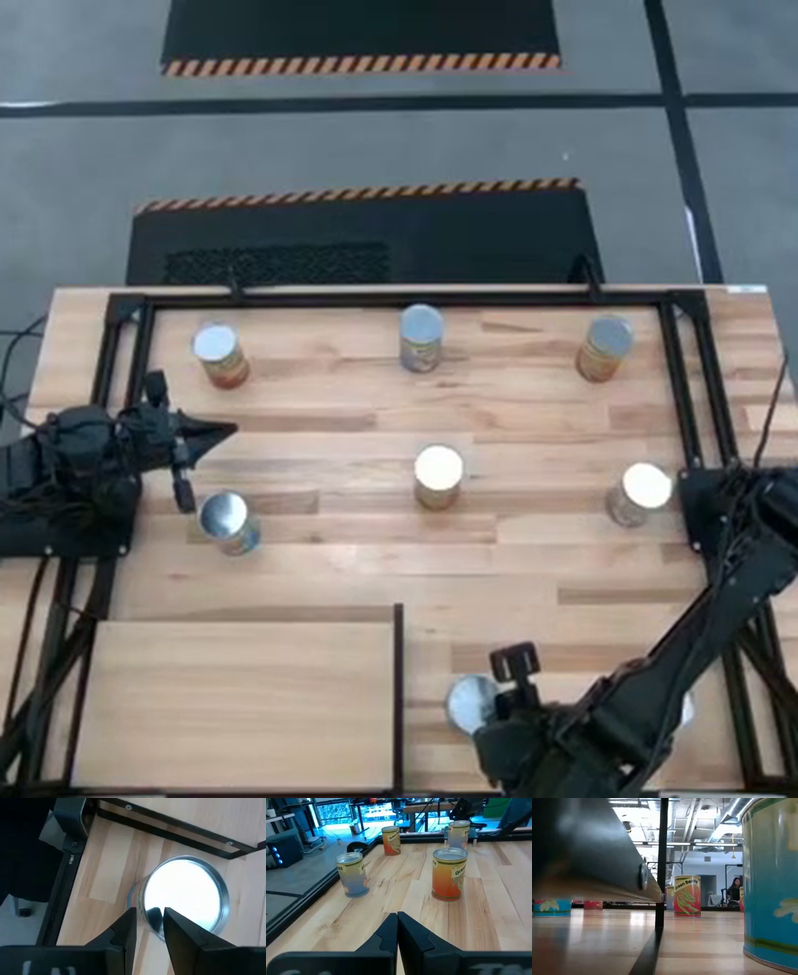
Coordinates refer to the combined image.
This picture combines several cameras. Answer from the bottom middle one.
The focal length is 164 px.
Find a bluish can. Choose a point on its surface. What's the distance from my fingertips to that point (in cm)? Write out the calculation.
Where the fingertips would meet: at (396, 919), depth ≈ 11.0 cm
Bluish can: at (352, 874), depth ≈ 38.7 cm
Ahead = object depth - fingertip depth = 38.7 - 11.0 = 27.7 cm
Right of the fingertips ≈ -7.7 cm
Down from the fingertips ≈ -5.8 cm
Straight-line distance = √(ahead² + right² + down²) = √(27.7² + (-7.7)² + (-5.8)²) = 29.3 cm
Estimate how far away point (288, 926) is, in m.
0.355
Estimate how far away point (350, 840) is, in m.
3.866
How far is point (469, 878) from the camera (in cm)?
42.6
